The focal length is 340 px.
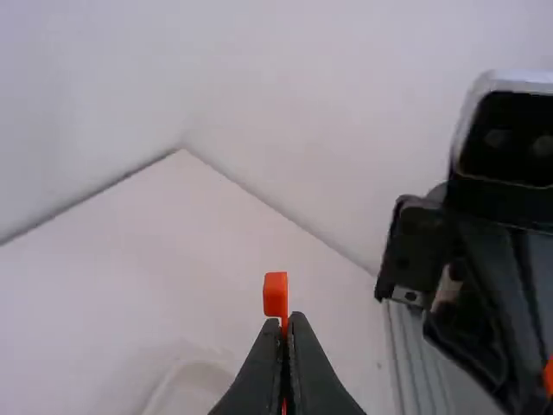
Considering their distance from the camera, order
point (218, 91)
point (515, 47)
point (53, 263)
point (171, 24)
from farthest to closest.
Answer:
point (218, 91) → point (515, 47) → point (171, 24) → point (53, 263)

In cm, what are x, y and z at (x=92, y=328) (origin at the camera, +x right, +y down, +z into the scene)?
(-24.5, 15.0, 42.6)

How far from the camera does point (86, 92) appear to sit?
17.92 inches

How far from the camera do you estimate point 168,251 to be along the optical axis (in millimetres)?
605

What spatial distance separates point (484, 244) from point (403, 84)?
2.372 feet

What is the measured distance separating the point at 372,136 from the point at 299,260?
1.163 feet

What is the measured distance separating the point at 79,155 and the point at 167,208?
0.686 feet

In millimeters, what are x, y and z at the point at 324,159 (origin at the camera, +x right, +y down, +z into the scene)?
(105, -133, 875)

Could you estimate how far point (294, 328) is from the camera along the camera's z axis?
0.266 feet

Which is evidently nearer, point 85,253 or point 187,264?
point 85,253

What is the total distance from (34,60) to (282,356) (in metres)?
0.42

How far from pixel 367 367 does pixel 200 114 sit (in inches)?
28.52

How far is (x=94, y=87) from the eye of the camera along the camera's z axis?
464mm

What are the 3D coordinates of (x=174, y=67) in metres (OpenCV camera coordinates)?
(-0.211, -0.274, 0.643)

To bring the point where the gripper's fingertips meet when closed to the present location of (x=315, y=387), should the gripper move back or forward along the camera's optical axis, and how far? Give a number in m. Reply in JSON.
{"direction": "back", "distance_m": 0.037}

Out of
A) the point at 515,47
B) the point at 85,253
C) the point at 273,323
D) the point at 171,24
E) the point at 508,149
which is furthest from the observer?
the point at 515,47

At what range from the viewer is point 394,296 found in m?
0.19

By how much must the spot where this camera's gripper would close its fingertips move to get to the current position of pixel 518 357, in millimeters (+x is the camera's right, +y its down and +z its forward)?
(74, 12, 11)

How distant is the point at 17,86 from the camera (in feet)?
1.15

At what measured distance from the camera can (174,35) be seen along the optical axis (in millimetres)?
580

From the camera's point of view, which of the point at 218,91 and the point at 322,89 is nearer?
the point at 322,89

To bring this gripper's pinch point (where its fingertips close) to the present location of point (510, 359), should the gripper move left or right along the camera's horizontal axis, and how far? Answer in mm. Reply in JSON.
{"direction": "right", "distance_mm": 74}

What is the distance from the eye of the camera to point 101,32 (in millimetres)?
416

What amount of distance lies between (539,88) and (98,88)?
514 mm

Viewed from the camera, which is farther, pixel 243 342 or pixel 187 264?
pixel 187 264

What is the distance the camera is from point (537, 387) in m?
0.10

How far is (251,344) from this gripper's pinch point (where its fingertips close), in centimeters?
49.0
